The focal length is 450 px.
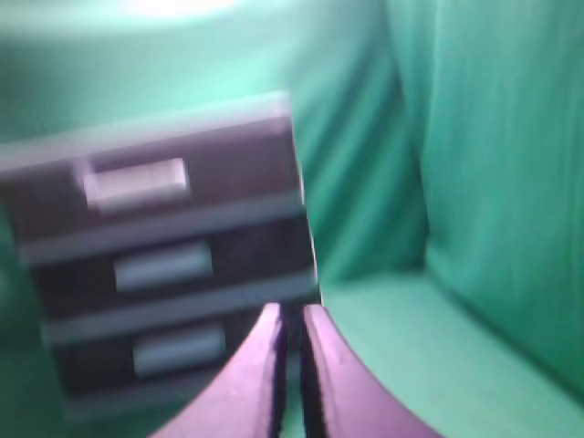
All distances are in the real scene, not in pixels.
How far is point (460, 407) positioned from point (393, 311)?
236 mm

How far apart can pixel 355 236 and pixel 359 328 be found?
147mm

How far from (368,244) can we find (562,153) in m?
0.36

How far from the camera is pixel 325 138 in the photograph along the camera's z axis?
685 mm

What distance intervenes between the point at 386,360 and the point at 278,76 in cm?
41.7

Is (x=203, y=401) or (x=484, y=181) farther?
(x=484, y=181)

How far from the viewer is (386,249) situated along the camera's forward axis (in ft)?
2.38

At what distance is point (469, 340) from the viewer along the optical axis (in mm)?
567

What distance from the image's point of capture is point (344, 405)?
0.07 m

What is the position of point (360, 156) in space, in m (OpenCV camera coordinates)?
(0.105, -0.072, 0.701)

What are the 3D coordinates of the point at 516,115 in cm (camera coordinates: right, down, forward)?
(21.9, -8.6, 44.4)

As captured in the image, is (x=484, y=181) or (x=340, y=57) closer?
(x=484, y=181)

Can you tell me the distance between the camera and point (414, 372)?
528 mm

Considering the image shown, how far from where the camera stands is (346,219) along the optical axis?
28.55 inches

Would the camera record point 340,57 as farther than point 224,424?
Yes

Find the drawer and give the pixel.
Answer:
(237,164)

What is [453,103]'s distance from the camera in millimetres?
541

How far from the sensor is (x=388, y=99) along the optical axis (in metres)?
0.68
